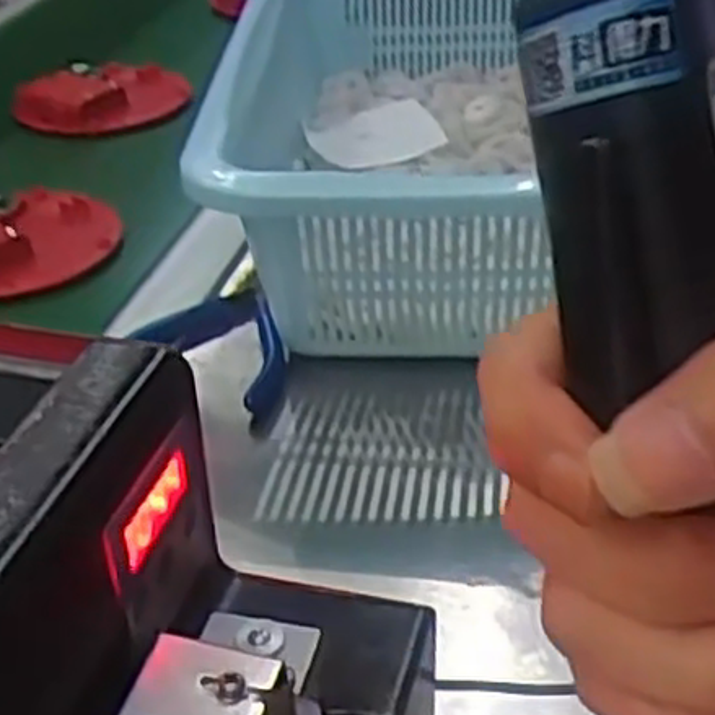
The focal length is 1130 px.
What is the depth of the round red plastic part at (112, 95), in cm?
80.1
